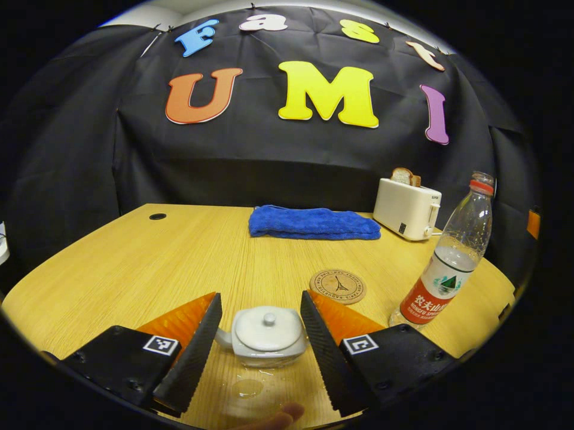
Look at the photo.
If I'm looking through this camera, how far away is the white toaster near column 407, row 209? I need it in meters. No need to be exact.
0.42 meters

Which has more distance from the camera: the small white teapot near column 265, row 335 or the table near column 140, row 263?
the table

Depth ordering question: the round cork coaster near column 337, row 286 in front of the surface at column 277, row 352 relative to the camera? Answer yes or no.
no

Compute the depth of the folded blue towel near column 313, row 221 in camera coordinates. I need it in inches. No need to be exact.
17 inches

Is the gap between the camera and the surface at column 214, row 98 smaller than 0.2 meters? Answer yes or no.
no

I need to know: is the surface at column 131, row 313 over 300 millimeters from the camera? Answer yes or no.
no

